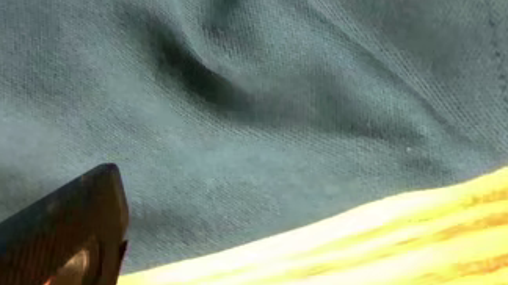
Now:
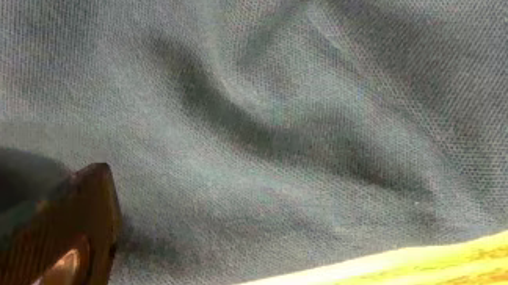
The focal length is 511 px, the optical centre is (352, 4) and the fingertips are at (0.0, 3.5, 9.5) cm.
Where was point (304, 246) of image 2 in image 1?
[303, 202]
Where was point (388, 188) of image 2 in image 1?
[377, 138]
